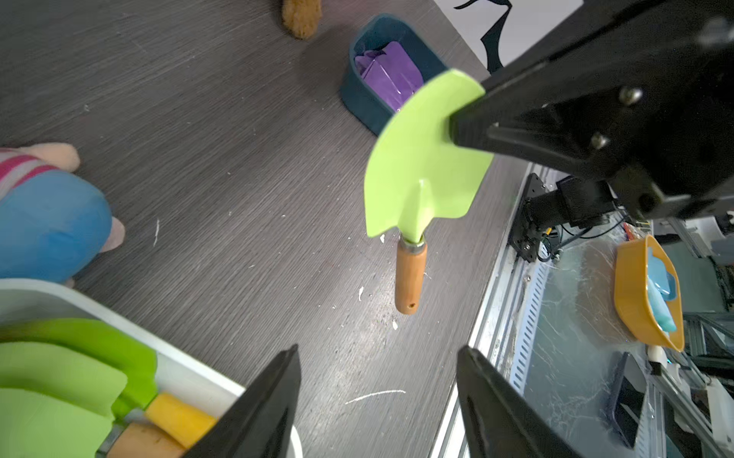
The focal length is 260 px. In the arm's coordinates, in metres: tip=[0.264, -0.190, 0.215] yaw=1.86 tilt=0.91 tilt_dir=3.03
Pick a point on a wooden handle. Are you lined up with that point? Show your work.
Wooden handle: at (411, 253)
Spot straight below the gripper: (285, 335)
Gap right in the image ≈ 0.048 m
Gap up in the image ≈ 0.053 m
Image right, in the arm's axes = (cos(yaw), sin(yaw)) = (cos(1.86), sin(1.86)) = (-0.285, 0.958)
Image up, in the arm's axes = (-sin(yaw), cos(yaw)) = (-0.958, -0.285)
Move = gap right · image right + gap up · image up = 0.048 · (-0.285, 0.958) + 0.053 · (-0.958, -0.285) = (-0.064, 0.031) m
Goal = tip + move = (0.264, -0.190) + (-0.064, 0.031) = (0.200, -0.159) m
Length of the move = √((-0.064)² + 0.031²) = 0.071 m
Lined up (within 0.02 m)? 0.071 ≥ 0.02, so no
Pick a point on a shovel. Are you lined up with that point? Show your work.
Shovel: at (424, 175)
Spot straight below the gripper: (285, 335)
Gap right in the image ≈ 0.028 m
Gap up in the image ≈ 0.080 m
Image right, in the arm's axes = (cos(yaw), sin(yaw)) = (cos(1.86), sin(1.86)) = (-0.285, 0.958)
Image up, in the arm's axes = (-sin(yaw), cos(yaw)) = (-0.958, -0.285)
Move = gap right · image right + gap up · image up = 0.028 · (-0.285, 0.958) + 0.080 · (-0.958, -0.285) = (-0.085, 0.004) m
Goal = tip + move = (0.264, -0.190) + (-0.085, 0.004) = (0.179, -0.186) m
Length of the move = √((-0.085)² + 0.004²) = 0.085 m
Lined up (within 0.02 m)? 0.085 ≥ 0.02, so no
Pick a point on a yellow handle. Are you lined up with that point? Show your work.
Yellow handle: at (179, 418)
Spot straight below the gripper: (285, 335)
Gap right in the image ≈ -0.074 m
Gap up in the image ≈ -0.049 m
Image right, in the arm's axes = (cos(yaw), sin(yaw)) = (cos(1.86), sin(1.86)) = (-0.285, 0.958)
Image up, in the arm's axes = (-sin(yaw), cos(yaw)) = (-0.958, -0.285)
Move = gap right · image right + gap up · image up = -0.074 · (-0.285, 0.958) + (-0.049) · (-0.958, -0.285) = (0.068, -0.057) m
Goal = tip + move = (0.264, -0.190) + (0.068, -0.057) = (0.332, -0.247) m
Length of the move = √(0.068² + (-0.057)²) = 0.089 m
Lined up (within 0.02 m)? 0.089 ≥ 0.02, so no
